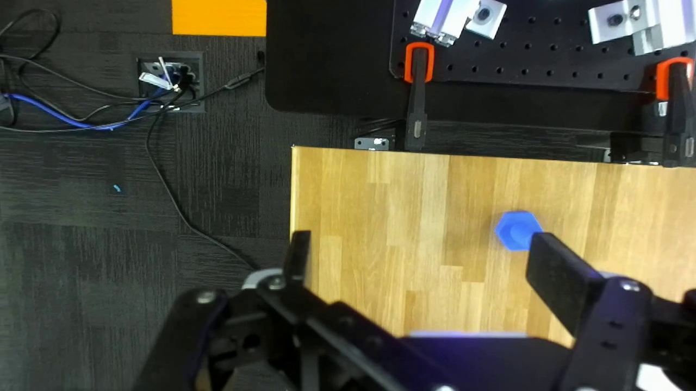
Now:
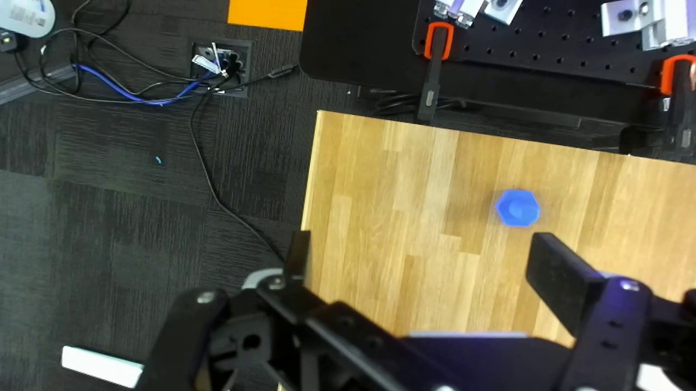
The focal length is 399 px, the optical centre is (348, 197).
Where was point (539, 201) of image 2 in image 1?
[539, 220]
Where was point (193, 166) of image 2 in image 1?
[156, 191]
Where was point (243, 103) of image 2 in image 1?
[202, 118]
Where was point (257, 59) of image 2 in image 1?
[210, 70]
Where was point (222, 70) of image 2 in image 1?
[173, 86]
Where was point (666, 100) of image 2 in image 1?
[663, 104]
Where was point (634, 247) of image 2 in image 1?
[639, 257]
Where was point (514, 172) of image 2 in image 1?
[511, 194]
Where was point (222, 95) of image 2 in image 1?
[178, 112]
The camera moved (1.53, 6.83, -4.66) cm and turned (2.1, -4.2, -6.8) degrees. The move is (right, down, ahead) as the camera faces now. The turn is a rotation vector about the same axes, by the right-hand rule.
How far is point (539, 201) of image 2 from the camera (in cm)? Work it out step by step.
In image 1: (539, 220)
Lens distortion: small
Without the rotation = (539, 220) rotated by (-2.1, 4.2, 6.8) degrees = (572, 261)
Parallax in y = 261 − 201 = 60 px
Pixels from centre = 261 − 197 = 64 px
Depth = (focal length × move down − pixels from centre × move ahead) / parallax = (399 × 6.83 − 64 × (-4.66)) / 60 = (2725.17 − (-298.24)) / 60 = 3023.41 / 60 = 50.4 cm
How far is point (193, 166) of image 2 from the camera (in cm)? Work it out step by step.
In image 1: (156, 191)
Lens distortion: small
Without the rotation = (156, 191) rotated by (-2.1, 4.2, 6.8) degrees = (192, 185)
Parallax in y = 185 − 166 = 19 px
Pixels from centre = 185 − 197 = -12 px
Depth = (focal length × move down − pixels from centre × move ahead) / parallax = (399 × 6.83 − (-12) × (-4.66)) / 19 = (2725.17 − 55.92) / 19 = 2669.25 / 19 = 140.5 cm
